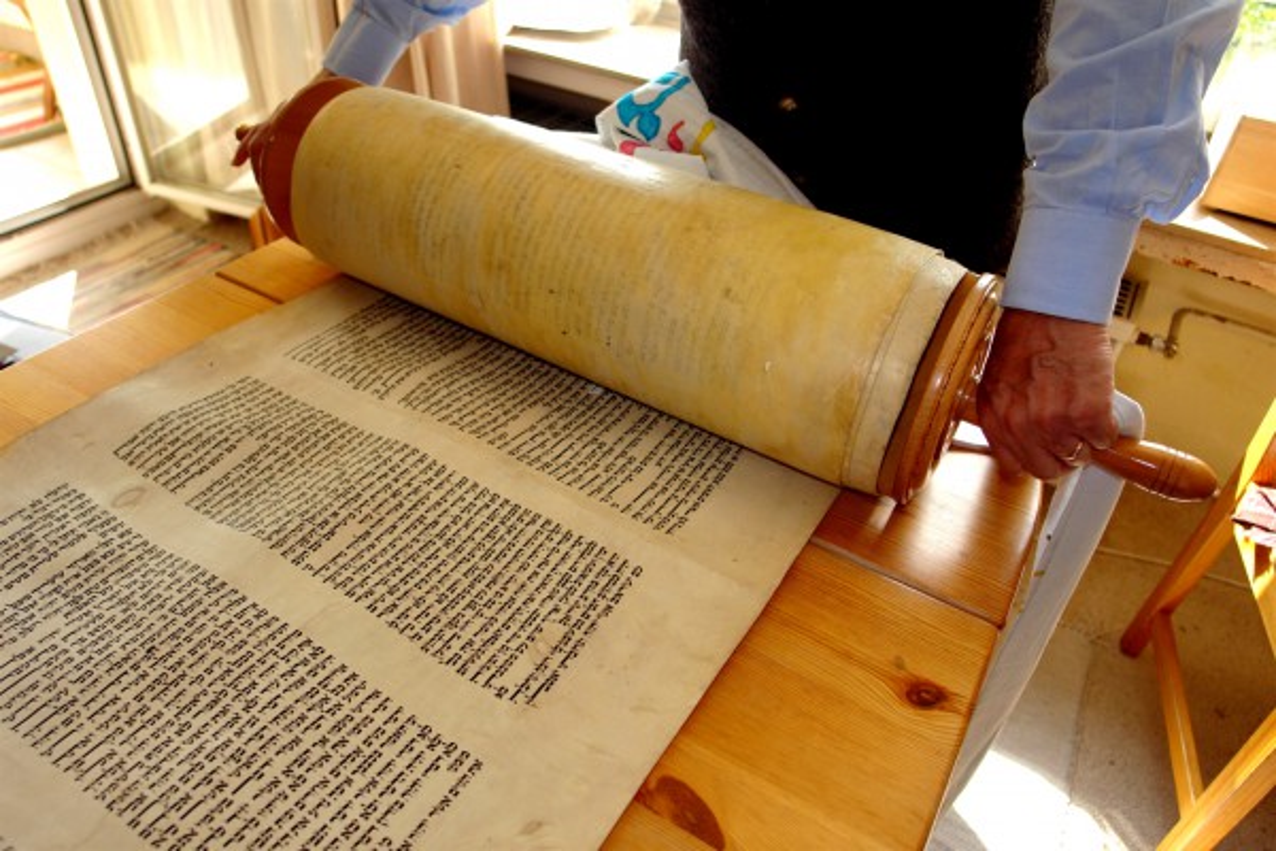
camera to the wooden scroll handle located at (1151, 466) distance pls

The camera is 32.0 in from the wooden scroll handle located at (1151, 466).

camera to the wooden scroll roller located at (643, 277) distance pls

The camera is 35.3 in from the wooden scroll roller located at (643, 277).

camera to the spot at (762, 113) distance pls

The camera is 43.5 in from the spot at (762, 113).

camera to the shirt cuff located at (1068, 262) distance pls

The camera is 33.3 in from the shirt cuff located at (1068, 262).

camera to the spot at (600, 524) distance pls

The camera is 33.5 in from the spot at (600, 524).

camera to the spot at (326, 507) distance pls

The camera is 33.5 in from the spot at (326, 507).

